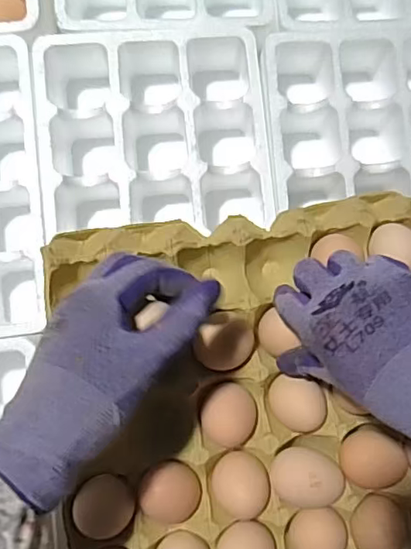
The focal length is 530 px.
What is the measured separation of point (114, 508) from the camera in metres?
0.391

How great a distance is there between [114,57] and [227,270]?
0.666ft

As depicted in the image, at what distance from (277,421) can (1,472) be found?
0.197 metres

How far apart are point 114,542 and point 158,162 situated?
12.37 inches

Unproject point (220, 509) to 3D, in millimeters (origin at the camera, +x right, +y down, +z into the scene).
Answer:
(12, 165, 388)

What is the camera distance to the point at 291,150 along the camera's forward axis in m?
0.506

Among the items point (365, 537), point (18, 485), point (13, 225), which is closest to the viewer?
point (18, 485)

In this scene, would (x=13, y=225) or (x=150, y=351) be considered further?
(x=13, y=225)

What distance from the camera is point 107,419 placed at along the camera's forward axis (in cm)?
28.1

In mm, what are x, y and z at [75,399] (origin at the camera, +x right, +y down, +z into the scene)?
(-63, 62, 279)

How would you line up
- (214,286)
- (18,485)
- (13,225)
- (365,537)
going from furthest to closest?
(13,225), (365,537), (214,286), (18,485)

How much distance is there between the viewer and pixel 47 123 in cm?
44.4

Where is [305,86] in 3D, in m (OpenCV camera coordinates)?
(0.097, -0.183, 0.500)

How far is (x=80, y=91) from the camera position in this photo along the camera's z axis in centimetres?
51.3

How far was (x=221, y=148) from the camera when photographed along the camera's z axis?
20.01 inches

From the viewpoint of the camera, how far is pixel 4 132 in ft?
1.665

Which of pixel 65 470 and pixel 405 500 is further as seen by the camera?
pixel 405 500

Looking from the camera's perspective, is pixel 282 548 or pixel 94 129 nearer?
pixel 282 548

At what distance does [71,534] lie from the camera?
393mm

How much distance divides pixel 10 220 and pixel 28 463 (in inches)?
11.55

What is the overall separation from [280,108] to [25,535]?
1.138ft

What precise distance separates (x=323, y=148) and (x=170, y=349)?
28.8cm

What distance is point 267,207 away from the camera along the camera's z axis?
441mm
